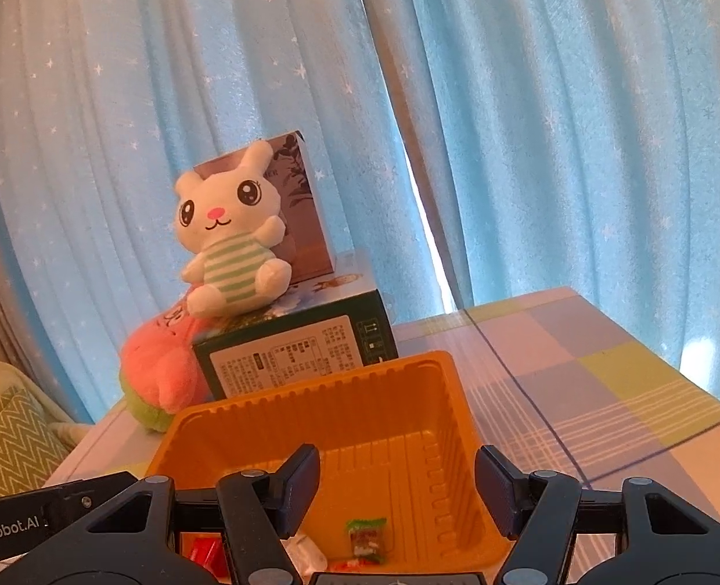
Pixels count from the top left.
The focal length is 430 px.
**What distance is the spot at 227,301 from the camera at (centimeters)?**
Approx. 44.1 cm

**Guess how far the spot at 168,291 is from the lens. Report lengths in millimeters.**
Approx. 856 mm

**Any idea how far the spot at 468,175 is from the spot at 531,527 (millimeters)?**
Approx. 692 mm

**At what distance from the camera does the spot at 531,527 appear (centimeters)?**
Approx. 6.4 cm

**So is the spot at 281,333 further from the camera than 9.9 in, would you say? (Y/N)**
Y

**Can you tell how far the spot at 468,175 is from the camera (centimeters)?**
Approx. 69.6 cm

